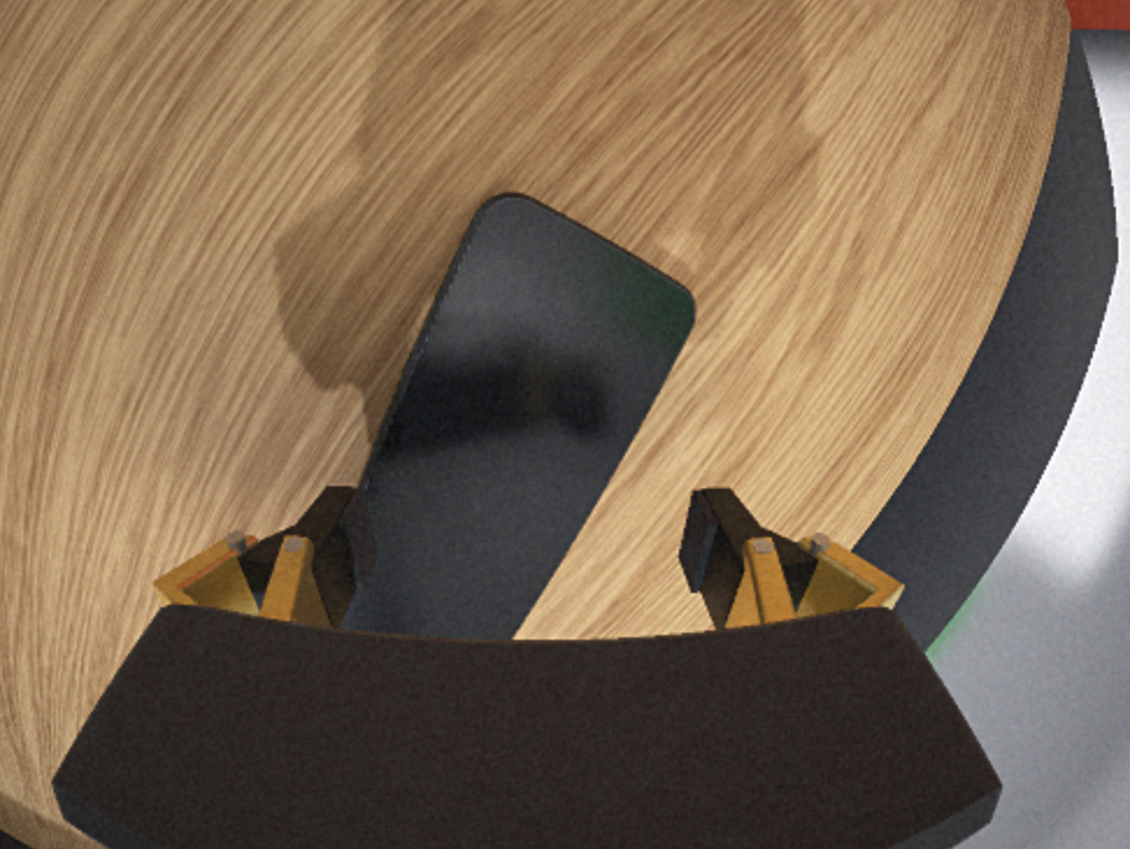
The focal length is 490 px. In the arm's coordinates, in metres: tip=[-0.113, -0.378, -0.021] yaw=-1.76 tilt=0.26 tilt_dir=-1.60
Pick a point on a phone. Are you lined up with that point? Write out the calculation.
Phone: pixel (510, 419)
Where the gripper would land: (505, 476)
Gap right in the image ≈ 0.002 m
Gap up in the image ≈ 0.019 m
Image right, in the arm's axes = (cos(yaw), sin(yaw)) = (cos(-1.76), sin(-1.76)) = (-0.188, -0.982)
Image up, in the arm's axes = (-sin(yaw), cos(yaw)) = (0.982, -0.188)
Move = gap right × image right + gap up × image up = 0.002 × (-0.188, -0.982) + 0.019 × (0.982, -0.188) = (0.018, -0.006) m
Target = tip + move = (-0.113, -0.378) + (0.018, -0.006) = (-0.095, -0.384) m
Length of the move = √(0.018² + (-0.006)²) = 0.019 m
Lined up (within 0.02 m)? 0.019 < 0.02, so yes
